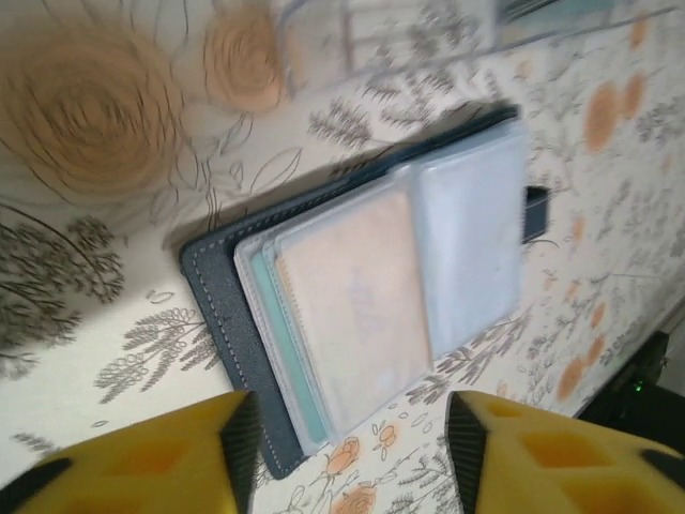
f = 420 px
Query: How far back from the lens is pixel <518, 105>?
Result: 19.3 centimetres.
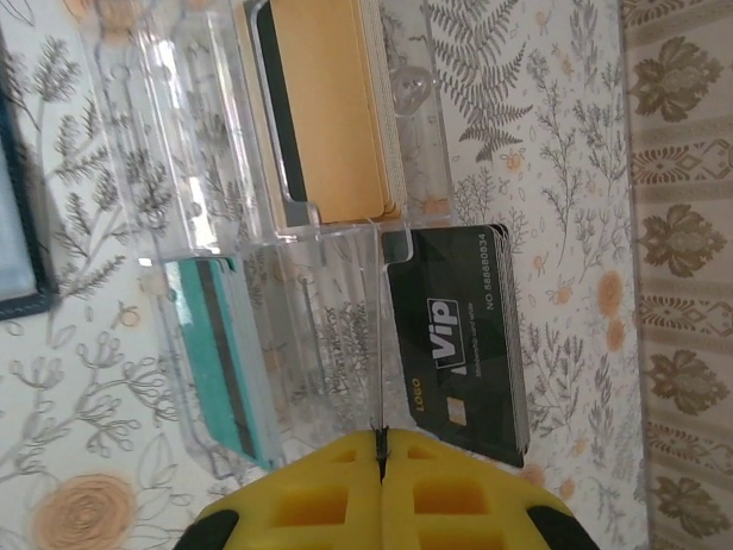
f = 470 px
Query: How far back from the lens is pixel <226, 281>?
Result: 17.5 centimetres.
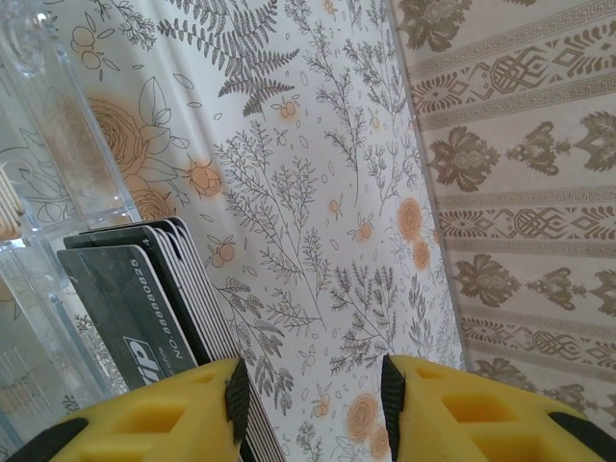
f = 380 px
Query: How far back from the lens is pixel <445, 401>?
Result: 6.9 centimetres.
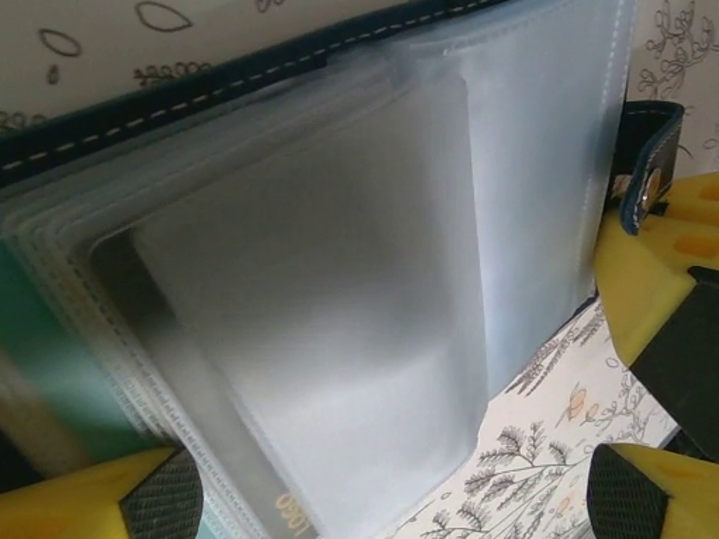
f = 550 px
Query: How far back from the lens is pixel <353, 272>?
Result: 9.5 centimetres.
